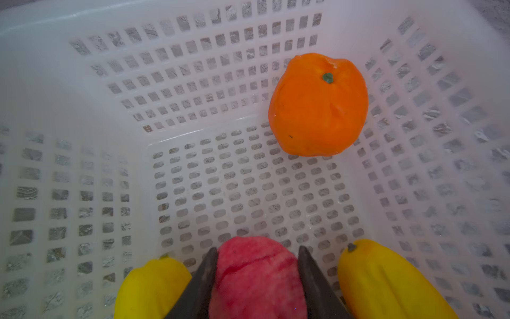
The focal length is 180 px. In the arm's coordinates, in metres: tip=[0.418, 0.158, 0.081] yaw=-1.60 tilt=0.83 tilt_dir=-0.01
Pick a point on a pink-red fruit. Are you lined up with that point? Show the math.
Pink-red fruit: at (256, 278)
Where the gripper would land, going straight down: (254, 257)
Error right in the picture ~ 0.002 m
Error up in the picture ~ -0.005 m
Picture right, in the arm's axes = (cos(yaw), sin(yaw)) = (cos(-1.60), sin(-1.60)) = (-0.029, -1.000)
Picture up, in the arm's axes = (-sin(yaw), cos(yaw)) = (1.000, -0.029)
Move = error right * picture right + error up * picture up = 0.002 * (-0.029, -1.000) + (-0.005) * (1.000, -0.029) = (-0.005, -0.002) m
Goal = tip + move = (0.418, 0.158) + (-0.005, -0.002) = (0.413, 0.156) m
Length of the move = sqrt((-0.005)**2 + (-0.002)**2) = 0.005 m
Lined up (within 0.02 m)? 0.005 < 0.02, so yes
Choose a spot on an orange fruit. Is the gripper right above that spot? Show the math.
Orange fruit: at (317, 104)
Where the gripper would land, going straight down: (254, 257)
Error right in the picture ~ 0.042 m
Error up in the picture ~ 0.083 m
Picture right, in the arm's axes = (cos(yaw), sin(yaw)) = (cos(-1.60), sin(-1.60)) = (-0.029, -1.000)
Picture up, in the arm's axes = (-sin(yaw), cos(yaw)) = (1.000, -0.029)
Move = error right * picture right + error up * picture up = 0.042 * (-0.029, -1.000) + 0.083 * (1.000, -0.029) = (0.082, -0.044) m
Goal = tip + move = (0.418, 0.158) + (0.082, -0.044) = (0.500, 0.114) m
Length of the move = sqrt(0.082**2 + (-0.044)**2) = 0.093 m
Lined up (within 0.02 m)? 0.093 >= 0.02, so no
